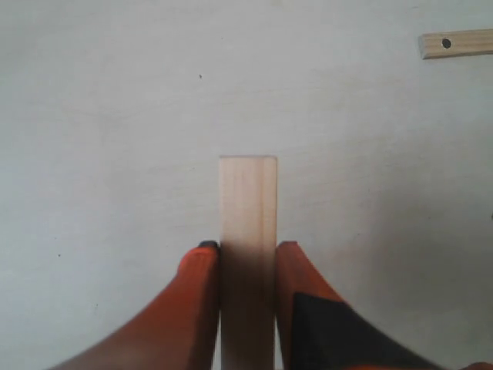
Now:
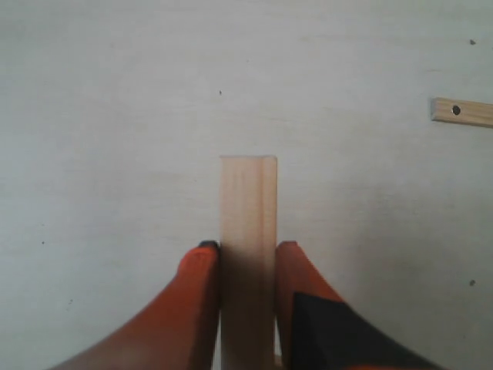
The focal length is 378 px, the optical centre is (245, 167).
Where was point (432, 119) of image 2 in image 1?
[423, 57]
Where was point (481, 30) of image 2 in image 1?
out of view
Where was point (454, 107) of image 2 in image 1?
[444, 40]
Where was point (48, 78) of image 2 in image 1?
[30, 97]
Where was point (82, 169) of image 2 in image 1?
[81, 179]
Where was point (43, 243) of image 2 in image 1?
[58, 255]
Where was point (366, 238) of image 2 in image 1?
[375, 192]
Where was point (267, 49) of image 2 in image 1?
[239, 23]
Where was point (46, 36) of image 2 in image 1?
[20, 57]
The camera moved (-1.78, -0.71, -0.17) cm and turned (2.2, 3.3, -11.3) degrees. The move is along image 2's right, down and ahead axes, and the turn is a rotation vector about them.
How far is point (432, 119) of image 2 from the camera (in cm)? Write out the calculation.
In image 1: (423, 57)
Lens distortion: small
Corrected for the turn = (423, 57) rotated by (-2.2, -3.3, 11.3) degrees = (412, 109)
Shift in x = 412 - 432 = -20 px
Pixels from centre = 412 - 245 = 167 px
Depth = (focal length × move right - pixels from centre × move ahead) / shift = (378 × (-1.78) - 167 × (-0.17)) / (-20) = (-672.84 - (-28.39)) / (-20) = -644.45 / (-20) = 32.2 cm
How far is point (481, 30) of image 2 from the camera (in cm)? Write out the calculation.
In image 1: out of view, so can't triangulate
Depth by eye ≈ 34.3 cm
